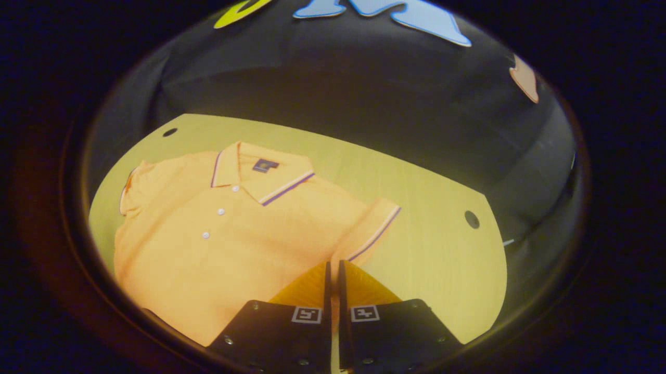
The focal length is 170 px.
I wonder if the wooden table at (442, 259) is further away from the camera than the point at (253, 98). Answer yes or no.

No

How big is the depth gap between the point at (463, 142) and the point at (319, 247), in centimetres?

12.2

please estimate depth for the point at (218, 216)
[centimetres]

18.1

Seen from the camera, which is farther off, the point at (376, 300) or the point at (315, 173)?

point at (315, 173)

